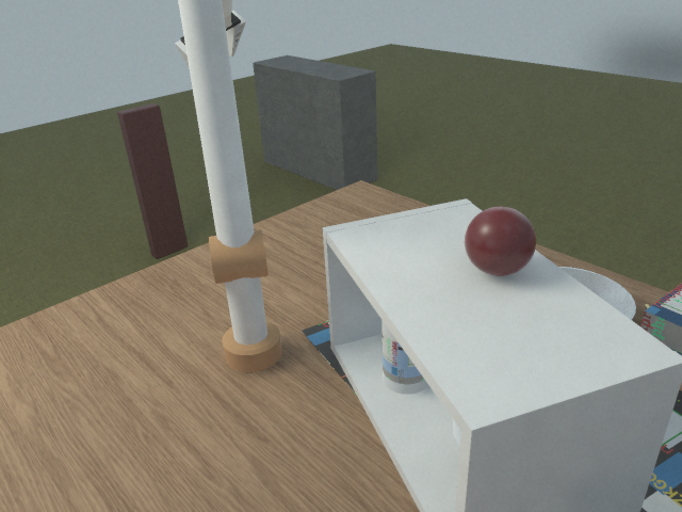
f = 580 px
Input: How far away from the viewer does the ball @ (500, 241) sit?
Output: approx. 52.7 cm
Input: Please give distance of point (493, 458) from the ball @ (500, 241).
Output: approx. 19.4 cm
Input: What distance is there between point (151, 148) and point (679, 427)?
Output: approx. 211.2 cm
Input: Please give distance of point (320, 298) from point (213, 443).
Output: approx. 29.6 cm
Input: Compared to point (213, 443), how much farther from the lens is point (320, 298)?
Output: approx. 23.7 cm
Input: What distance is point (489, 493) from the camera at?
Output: approx. 44.0 cm
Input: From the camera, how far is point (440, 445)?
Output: approx. 59.8 cm
